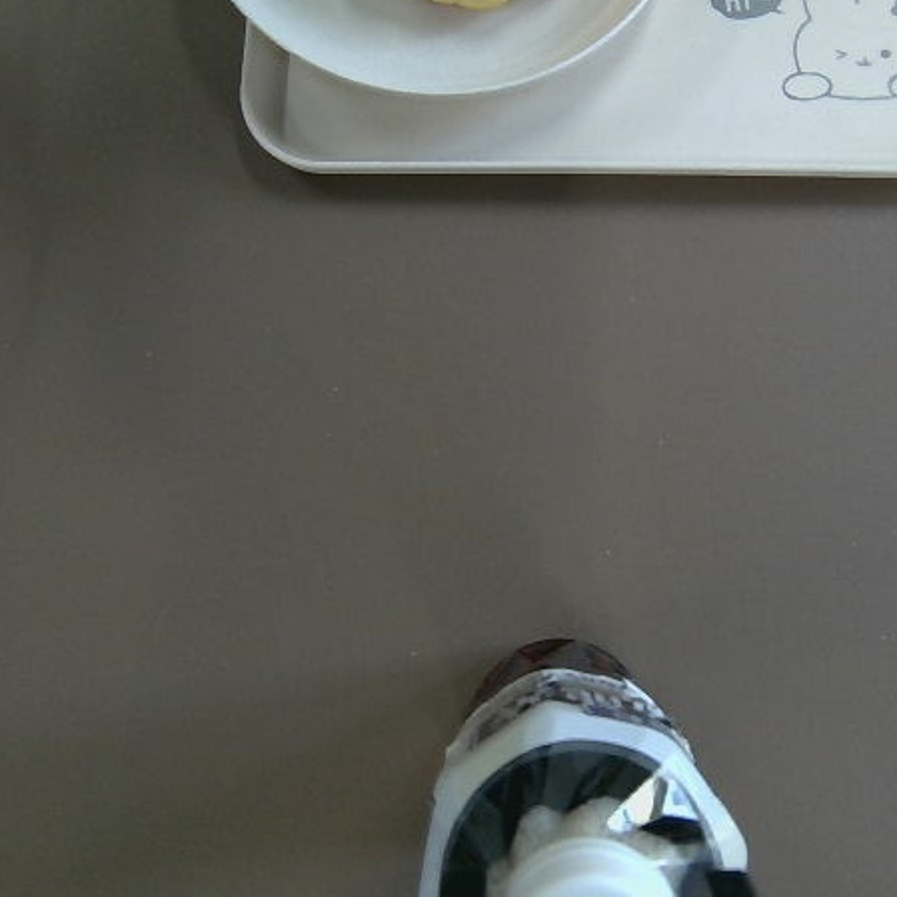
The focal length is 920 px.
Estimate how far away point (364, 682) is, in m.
0.34
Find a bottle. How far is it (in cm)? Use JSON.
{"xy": [574, 792], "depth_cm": 15.6}
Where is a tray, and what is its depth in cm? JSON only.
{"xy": [800, 56], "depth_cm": 37.4}
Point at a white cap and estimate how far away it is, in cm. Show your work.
Location: (582, 866)
Edge pixels: (518, 867), (656, 867)
Apparent size = 656 - 518 = 138 px
Physical size: about 2.1 cm
Depth = focal length * physical size / apparent size = 920 * 2.1 / 138 = 14.0 cm
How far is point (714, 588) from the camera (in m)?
0.34
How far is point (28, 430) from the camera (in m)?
0.37
